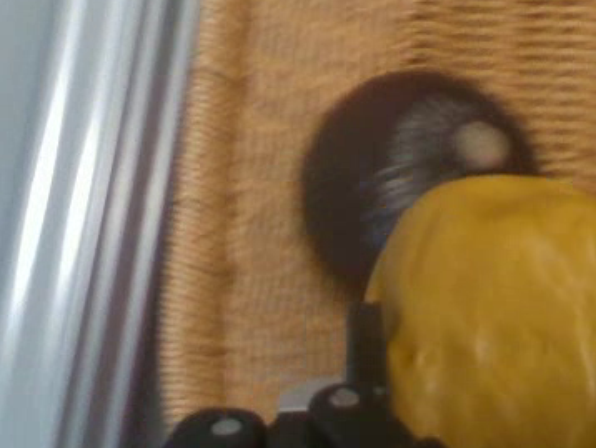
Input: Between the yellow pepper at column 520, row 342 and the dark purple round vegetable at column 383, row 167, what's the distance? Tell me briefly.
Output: 0.133 metres
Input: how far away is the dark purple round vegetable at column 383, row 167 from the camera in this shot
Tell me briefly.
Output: 0.292 metres or so.
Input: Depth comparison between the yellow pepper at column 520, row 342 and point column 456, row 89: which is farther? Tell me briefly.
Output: Point column 456, row 89.
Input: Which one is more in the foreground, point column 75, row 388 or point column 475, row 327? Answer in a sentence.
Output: Point column 475, row 327 is closer to the camera.
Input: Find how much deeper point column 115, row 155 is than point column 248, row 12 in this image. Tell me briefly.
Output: Roughly 0.097 metres.
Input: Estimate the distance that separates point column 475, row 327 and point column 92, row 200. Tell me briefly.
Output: Just about 0.317 metres.
